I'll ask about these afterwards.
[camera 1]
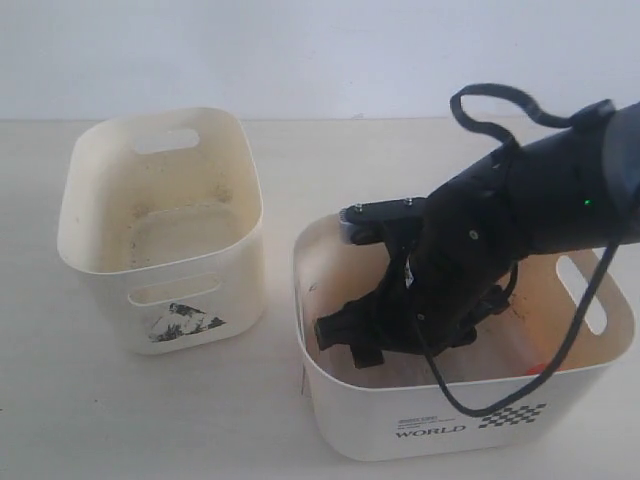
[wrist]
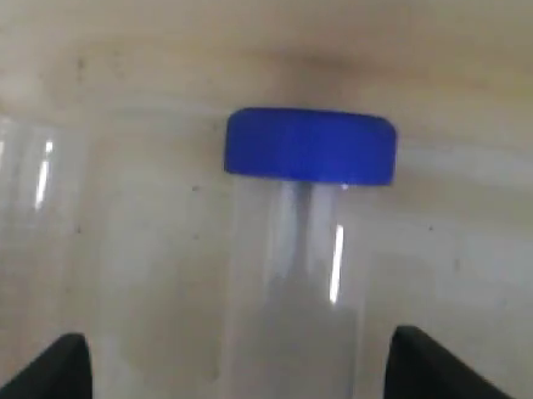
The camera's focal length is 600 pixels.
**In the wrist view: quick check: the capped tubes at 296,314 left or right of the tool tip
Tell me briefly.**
right

